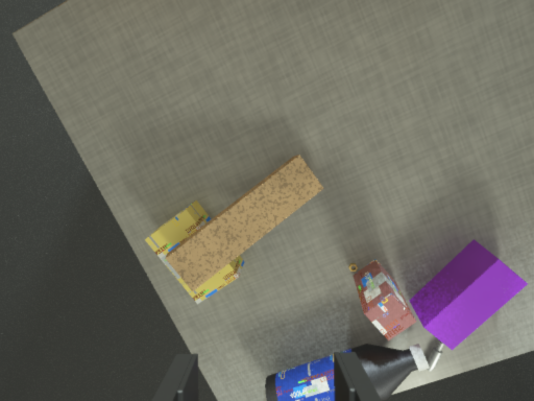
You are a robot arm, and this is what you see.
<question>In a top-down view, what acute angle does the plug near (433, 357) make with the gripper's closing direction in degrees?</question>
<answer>72</answer>
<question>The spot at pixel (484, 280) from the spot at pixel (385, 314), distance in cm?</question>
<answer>11.9</answer>
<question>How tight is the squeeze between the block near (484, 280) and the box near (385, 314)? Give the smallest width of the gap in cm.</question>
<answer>3.1</answer>
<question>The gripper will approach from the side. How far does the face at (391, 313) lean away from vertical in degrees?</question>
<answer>90</answer>
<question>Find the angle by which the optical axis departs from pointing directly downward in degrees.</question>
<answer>15</answer>
